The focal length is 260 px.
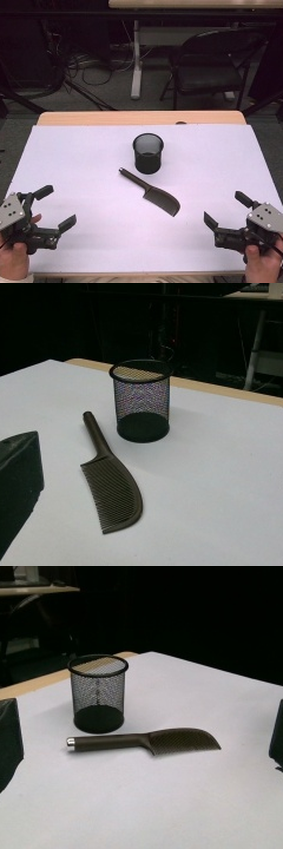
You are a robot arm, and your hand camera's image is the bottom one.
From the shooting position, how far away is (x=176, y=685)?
56.4 centimetres

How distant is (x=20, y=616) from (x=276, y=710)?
3.044ft

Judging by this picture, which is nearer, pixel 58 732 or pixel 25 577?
pixel 58 732

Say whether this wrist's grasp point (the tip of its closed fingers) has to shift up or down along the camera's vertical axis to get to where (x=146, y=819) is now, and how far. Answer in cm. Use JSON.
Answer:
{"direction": "down", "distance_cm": 11.4}

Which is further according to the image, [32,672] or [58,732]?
[32,672]

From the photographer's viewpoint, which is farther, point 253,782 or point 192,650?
point 192,650

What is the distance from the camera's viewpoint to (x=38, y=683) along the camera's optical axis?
1.923 ft

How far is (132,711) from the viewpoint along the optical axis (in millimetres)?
455

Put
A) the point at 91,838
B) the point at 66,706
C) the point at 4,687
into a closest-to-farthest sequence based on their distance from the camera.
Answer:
1. the point at 91,838
2. the point at 66,706
3. the point at 4,687

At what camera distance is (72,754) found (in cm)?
34.6

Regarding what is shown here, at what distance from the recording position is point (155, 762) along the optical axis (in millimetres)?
343

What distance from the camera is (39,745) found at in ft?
1.169

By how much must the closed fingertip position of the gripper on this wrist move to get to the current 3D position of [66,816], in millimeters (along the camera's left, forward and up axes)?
(82, 148, -111)

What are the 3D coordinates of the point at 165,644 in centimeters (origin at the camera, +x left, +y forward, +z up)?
(-11.2, 121.1, 29.7)

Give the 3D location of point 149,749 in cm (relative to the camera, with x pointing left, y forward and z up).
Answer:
(-1.0, 36.1, -5.9)

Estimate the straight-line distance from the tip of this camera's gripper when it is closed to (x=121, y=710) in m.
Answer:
0.288

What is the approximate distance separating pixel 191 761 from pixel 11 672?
1034mm

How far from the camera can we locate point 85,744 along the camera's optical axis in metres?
0.345

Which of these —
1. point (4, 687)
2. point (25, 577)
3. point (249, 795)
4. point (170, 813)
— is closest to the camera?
point (170, 813)

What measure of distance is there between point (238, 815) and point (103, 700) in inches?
8.69

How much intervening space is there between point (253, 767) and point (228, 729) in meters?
0.088

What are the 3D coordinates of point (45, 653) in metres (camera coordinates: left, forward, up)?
(0.514, 1.342, 0.286)

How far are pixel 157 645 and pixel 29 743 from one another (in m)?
0.985

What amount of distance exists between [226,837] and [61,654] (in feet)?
4.136

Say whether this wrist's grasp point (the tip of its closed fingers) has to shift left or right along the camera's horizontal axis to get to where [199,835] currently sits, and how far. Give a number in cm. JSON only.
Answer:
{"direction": "right", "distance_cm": 5.3}

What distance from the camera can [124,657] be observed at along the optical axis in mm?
771

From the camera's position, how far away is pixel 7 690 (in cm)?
54.6
